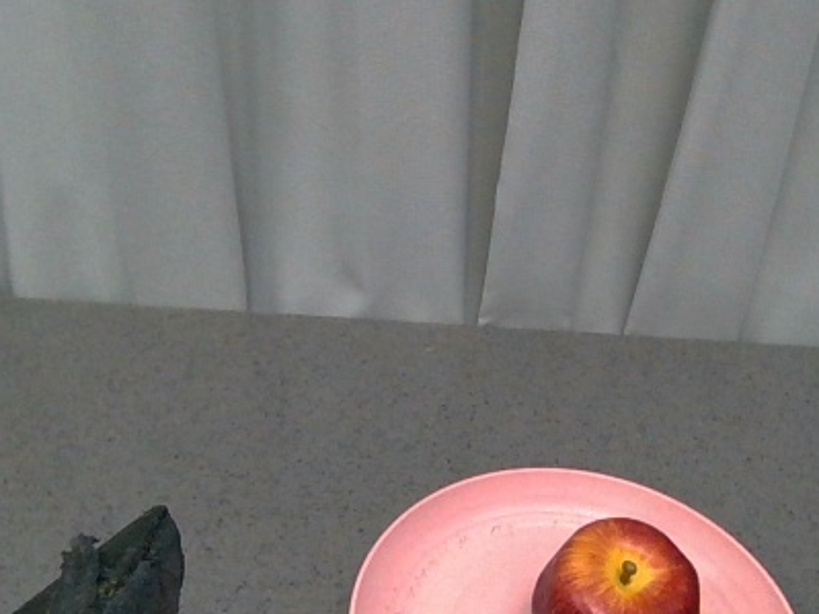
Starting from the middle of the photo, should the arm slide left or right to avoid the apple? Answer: left
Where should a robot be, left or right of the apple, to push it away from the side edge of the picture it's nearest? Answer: right
